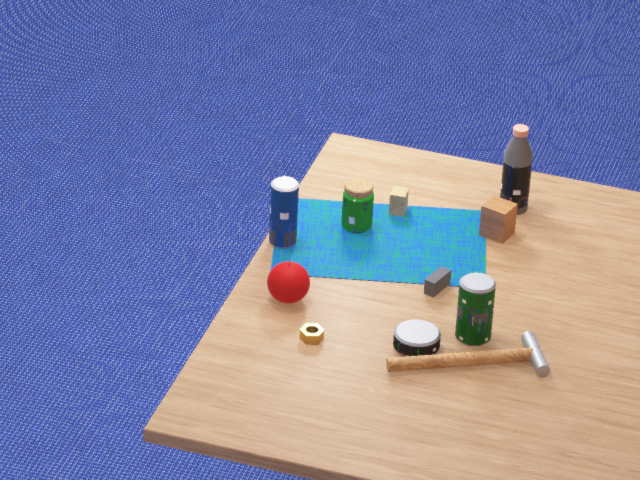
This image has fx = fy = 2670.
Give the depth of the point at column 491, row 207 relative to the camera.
~16.9 feet
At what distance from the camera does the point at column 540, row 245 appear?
~17.0 feet
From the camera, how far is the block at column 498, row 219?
~16.9 feet
